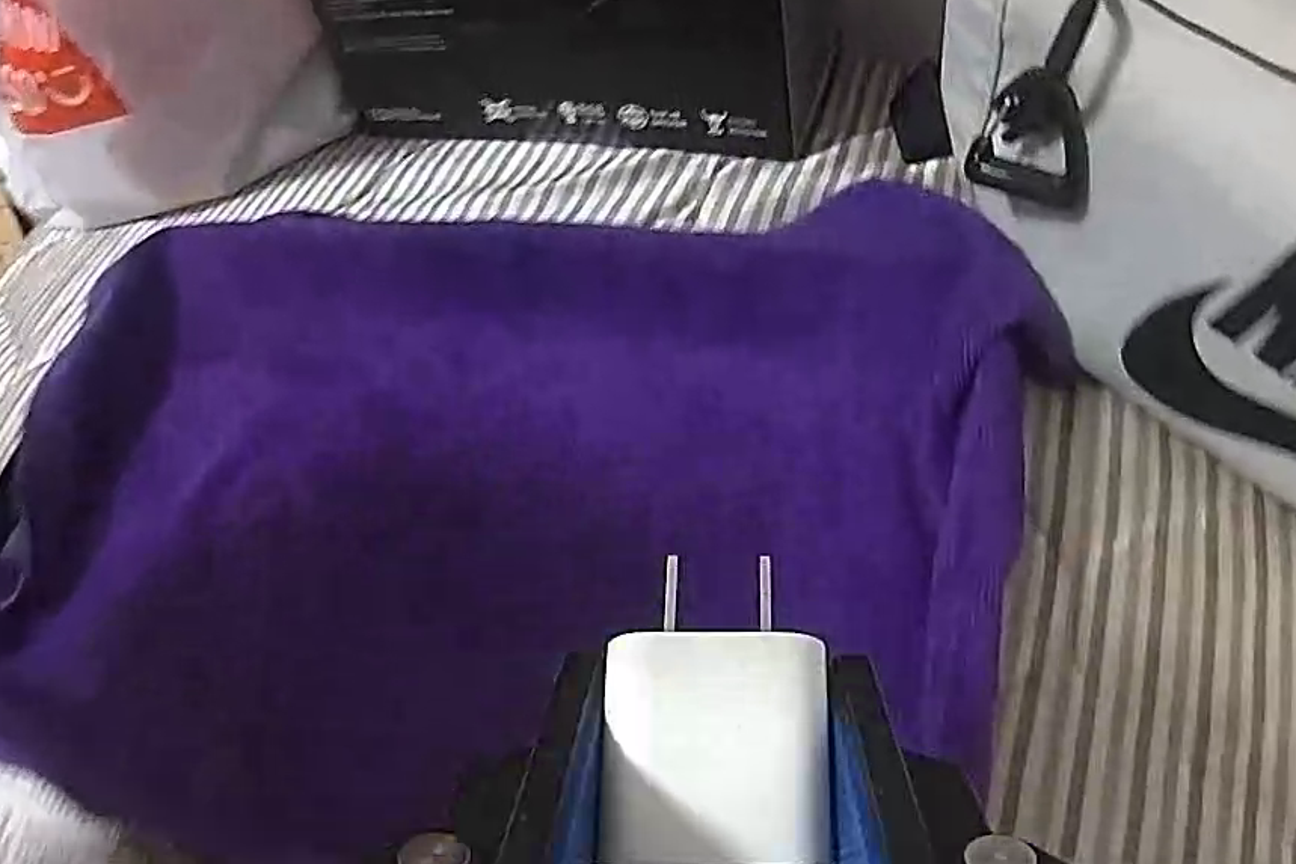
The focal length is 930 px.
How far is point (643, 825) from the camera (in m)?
0.098
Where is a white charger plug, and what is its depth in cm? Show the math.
Location: (718, 723)
Opposite edges: (604, 722), (827, 722)
Apparent size = 827 - 604 = 223 px
True size: about 2.5 cm
Distance from the camera = focal length * true size / apparent size = 930 * 2.5 / 223 = 10.4 cm
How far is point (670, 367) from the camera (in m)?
0.288
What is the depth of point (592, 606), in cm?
24.5
